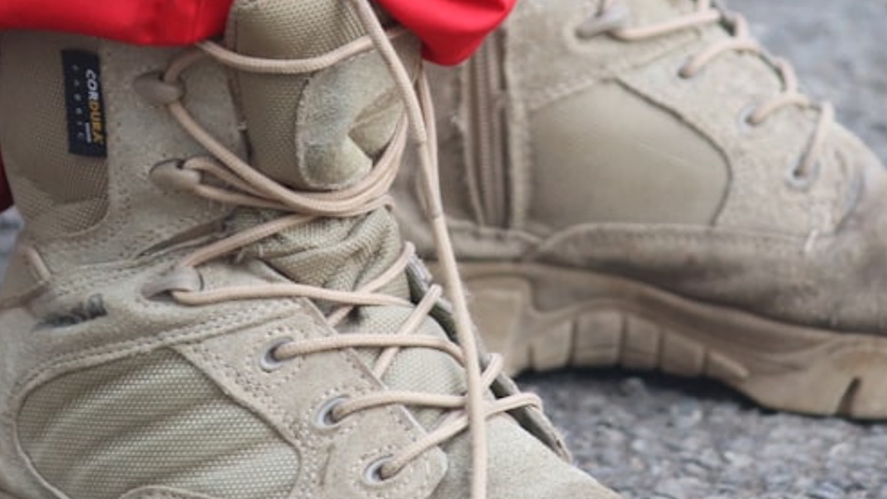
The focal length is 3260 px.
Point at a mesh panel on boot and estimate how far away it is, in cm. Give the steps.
Pixel: (150, 435)
Opposite edges: (20, 417), (294, 456)
Size in the image = √((294 − 20)² + (456 − 417)²) = 277 px
Physical size ≈ 8.7 cm
Depth = focal length × physical size ÷ size in the image = 3260 × 8.7 ÷ 277 = 102.4 cm
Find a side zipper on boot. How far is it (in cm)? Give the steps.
Pixel: (486, 134)
Opposite edges: (483, 44), (492, 227)
Size in the image = √((492 − 483)² + (227 − 44)²) = 183 px
Physical size ≈ 6.9 cm
Depth = focal length × physical size ÷ size in the image = 3260 × 6.9 ÷ 183 = 122.9 cm
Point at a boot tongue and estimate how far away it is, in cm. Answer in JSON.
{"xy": [328, 150], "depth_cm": 100.6}
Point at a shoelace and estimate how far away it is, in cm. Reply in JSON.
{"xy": [339, 301], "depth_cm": 102.9}
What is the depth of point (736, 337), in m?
1.25
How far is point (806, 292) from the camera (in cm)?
122.9
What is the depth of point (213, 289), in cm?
102.0
